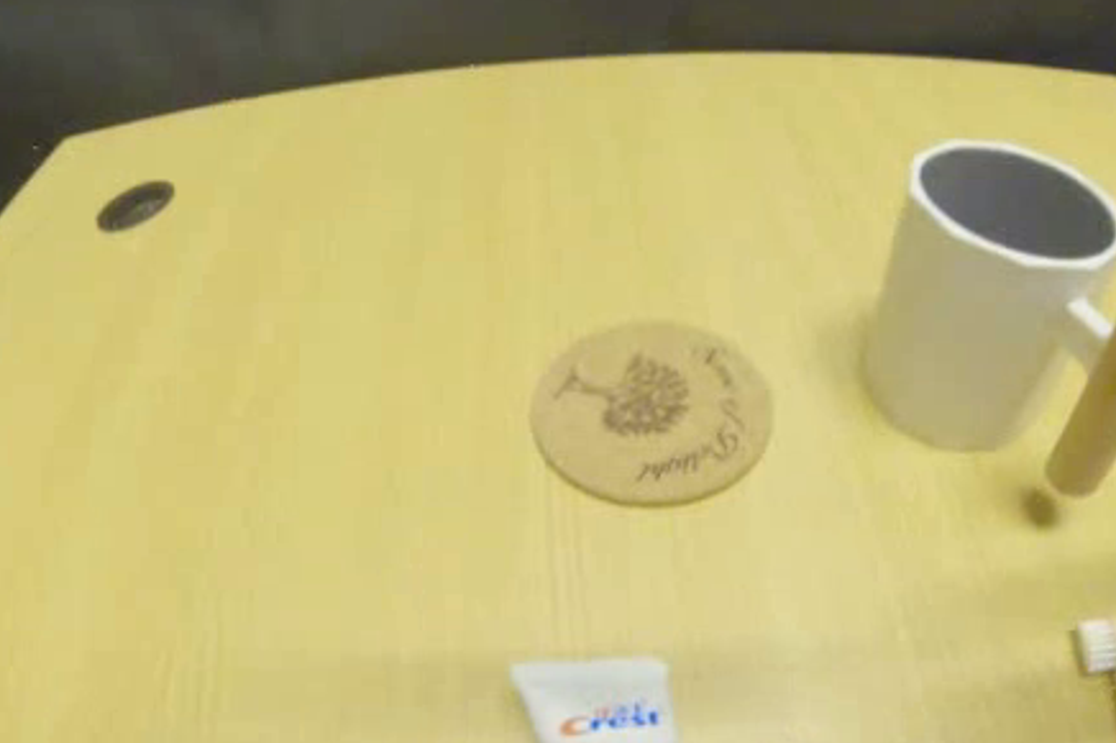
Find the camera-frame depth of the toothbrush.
0.236m.

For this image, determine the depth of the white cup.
0.276m.

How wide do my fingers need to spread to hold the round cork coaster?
0.095m.

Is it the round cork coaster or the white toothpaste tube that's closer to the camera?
The white toothpaste tube.

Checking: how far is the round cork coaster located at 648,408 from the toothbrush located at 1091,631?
0.196m.

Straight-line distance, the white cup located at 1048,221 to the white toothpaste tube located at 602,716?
0.262m.

